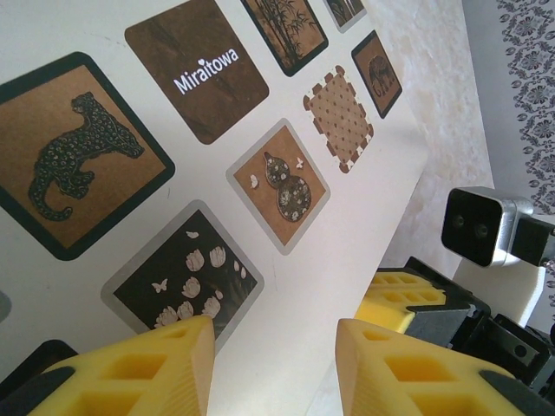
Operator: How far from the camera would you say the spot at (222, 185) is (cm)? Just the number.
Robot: 11.0
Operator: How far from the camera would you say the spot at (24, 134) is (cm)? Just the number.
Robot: 7.6
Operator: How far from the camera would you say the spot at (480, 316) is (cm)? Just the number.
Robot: 19.0
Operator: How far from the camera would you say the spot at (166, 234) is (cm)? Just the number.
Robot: 9.6
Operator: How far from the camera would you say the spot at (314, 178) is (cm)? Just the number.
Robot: 14.0
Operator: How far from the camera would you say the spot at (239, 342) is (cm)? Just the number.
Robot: 10.8
